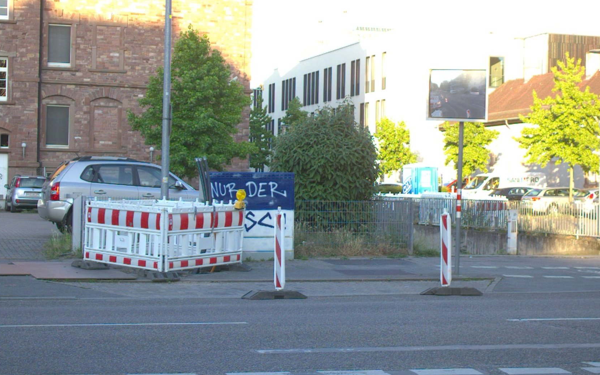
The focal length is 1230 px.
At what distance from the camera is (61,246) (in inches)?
913

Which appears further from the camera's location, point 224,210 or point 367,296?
point 224,210

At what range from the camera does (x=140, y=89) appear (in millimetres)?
59137

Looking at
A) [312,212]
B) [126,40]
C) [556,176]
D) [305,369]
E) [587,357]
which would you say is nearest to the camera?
[305,369]

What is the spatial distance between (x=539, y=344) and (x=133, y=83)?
49.1 meters

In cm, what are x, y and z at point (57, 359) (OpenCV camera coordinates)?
(-190, 134, 964)

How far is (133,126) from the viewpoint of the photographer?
5918 centimetres

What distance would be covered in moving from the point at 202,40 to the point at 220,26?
777cm

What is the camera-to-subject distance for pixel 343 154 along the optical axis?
25209 millimetres

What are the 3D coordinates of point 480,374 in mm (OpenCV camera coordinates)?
(1362, 1393, 9304)

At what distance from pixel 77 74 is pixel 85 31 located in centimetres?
209

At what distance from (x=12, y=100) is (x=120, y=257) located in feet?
127

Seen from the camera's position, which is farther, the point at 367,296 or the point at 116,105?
the point at 116,105

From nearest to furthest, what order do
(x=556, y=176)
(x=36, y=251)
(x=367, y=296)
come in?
(x=367, y=296) < (x=36, y=251) < (x=556, y=176)

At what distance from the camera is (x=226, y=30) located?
2374 inches

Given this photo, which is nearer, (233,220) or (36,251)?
(233,220)

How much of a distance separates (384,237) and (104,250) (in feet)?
22.0

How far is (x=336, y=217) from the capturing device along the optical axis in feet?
84.0

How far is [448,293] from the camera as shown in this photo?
58.1 feet

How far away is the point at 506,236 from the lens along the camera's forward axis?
113 ft

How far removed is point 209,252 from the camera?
19.7 meters

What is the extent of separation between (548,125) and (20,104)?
3243cm

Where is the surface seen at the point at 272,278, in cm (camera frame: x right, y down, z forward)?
(-43, 142, 1933)
